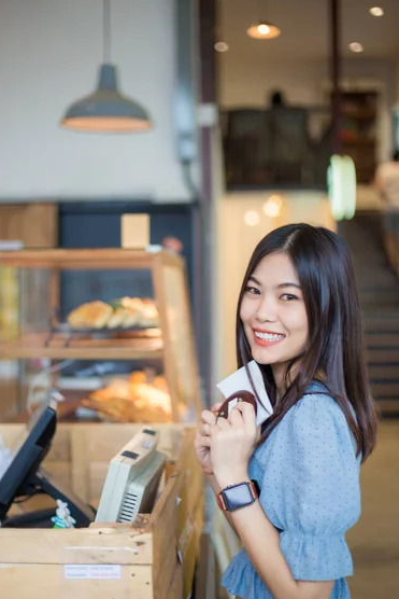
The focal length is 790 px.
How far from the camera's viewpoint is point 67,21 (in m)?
5.04

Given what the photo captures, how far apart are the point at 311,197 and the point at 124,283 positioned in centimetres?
853

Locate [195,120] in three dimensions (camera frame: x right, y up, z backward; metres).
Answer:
(-0.03, 1.21, -5.34)

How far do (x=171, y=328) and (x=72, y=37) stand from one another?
278cm

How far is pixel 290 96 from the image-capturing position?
1405cm

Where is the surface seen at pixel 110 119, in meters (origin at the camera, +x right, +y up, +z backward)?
(-0.48, 0.96, -4.23)

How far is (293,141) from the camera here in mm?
11781

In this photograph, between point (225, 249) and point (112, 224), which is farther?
point (225, 249)

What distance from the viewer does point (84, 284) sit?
11.9 feet

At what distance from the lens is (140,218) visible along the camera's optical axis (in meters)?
5.16

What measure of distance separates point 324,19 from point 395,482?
8295 millimetres

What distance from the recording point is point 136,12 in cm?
505

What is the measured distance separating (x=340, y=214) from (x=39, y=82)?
3.98 metres

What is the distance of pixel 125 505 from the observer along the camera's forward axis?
1.58m

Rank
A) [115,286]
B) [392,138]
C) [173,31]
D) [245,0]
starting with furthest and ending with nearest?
[392,138] → [245,0] → [173,31] → [115,286]

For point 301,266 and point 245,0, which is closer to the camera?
point 301,266

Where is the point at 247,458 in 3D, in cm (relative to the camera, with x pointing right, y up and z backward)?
(8, -28, -137)

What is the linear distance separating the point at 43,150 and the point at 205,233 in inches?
48.4

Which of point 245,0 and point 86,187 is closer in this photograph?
point 86,187

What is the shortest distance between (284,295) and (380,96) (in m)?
13.6

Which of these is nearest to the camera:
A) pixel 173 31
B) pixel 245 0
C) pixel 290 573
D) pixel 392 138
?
pixel 290 573

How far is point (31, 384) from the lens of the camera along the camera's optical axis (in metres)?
3.69

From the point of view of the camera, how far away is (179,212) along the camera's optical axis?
5.17m
